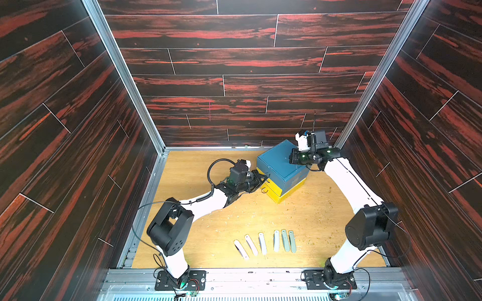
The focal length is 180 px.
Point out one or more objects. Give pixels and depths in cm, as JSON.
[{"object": "green fruit knife", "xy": [284, 237], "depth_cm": 85.9}, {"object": "aluminium front rail", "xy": [390, 283], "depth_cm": 74.8}]
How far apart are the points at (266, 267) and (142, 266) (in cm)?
53.2
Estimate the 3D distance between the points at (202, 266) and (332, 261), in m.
0.519
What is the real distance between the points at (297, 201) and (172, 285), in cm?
68.8
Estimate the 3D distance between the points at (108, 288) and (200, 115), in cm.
89.3
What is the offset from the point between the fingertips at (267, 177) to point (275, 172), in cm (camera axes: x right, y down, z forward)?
3.2, -2.8, -2.6
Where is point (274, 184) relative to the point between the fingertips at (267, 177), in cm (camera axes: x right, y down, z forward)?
3.6, 3.4, 2.3
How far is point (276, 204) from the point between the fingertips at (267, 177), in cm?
19.7
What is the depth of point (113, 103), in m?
0.808
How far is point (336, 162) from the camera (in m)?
0.565
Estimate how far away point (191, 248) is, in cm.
84.2
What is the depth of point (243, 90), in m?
0.929
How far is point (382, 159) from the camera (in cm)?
85.9
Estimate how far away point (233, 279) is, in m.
0.769
